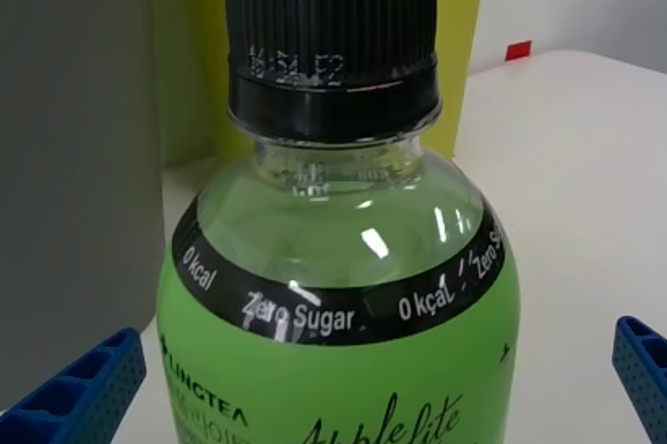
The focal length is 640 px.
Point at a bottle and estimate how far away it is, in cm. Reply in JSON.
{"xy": [339, 368], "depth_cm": 8.5}
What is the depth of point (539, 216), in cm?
42.5
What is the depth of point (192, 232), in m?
0.098
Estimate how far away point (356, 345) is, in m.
0.085
